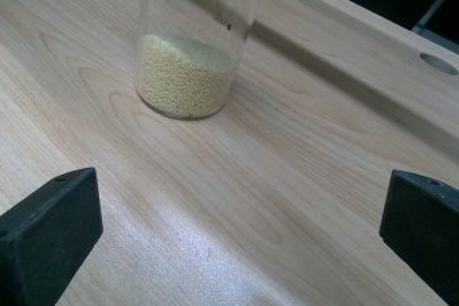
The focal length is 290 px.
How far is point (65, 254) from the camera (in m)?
0.068
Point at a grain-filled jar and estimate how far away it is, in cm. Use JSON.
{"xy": [193, 26], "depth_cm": 13.3}
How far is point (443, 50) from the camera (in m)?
0.401
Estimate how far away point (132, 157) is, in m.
0.143
